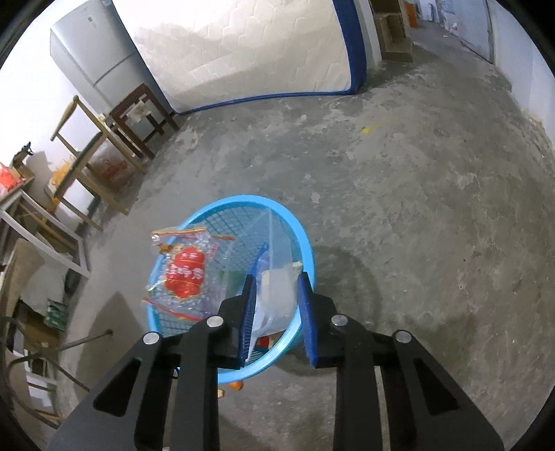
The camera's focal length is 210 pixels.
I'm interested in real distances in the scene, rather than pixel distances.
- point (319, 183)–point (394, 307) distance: 350 mm.
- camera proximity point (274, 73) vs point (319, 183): Point (319, 183).
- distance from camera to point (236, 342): 69 mm.
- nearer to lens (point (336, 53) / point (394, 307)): Point (394, 307).
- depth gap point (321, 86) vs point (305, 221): 281 mm.
